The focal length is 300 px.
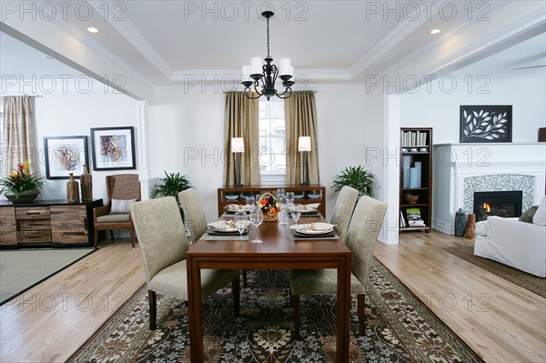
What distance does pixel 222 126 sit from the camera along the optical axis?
494 cm

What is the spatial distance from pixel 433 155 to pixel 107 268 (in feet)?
17.3

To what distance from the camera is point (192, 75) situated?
4.48 m

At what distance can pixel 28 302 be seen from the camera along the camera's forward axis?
8.87ft

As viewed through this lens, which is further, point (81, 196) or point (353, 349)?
point (81, 196)

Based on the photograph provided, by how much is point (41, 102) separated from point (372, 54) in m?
5.14

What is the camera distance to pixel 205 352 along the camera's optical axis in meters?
1.98

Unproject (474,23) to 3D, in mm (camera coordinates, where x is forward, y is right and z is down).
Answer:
(2648, 1767, -1388)

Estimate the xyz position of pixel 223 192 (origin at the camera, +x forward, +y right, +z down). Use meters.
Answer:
(4.70, -0.77, 0.17)

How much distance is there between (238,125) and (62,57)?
2.55m

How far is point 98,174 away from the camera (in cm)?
500

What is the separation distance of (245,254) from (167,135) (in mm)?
3760

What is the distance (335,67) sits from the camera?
4.43 metres

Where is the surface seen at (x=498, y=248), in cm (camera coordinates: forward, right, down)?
(347, 259, 77)

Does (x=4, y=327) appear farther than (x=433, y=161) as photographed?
No

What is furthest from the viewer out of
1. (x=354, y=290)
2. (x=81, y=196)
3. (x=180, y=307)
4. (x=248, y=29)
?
(x=81, y=196)

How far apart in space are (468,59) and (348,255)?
7.80 ft

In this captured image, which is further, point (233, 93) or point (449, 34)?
point (233, 93)

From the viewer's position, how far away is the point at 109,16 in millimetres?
2576

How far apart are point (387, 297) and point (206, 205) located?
322 cm

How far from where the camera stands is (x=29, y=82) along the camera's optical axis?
15.5 feet

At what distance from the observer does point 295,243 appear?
1.93m

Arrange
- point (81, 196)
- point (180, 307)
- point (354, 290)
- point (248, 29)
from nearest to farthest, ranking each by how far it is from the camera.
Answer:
point (354, 290) → point (180, 307) → point (248, 29) → point (81, 196)
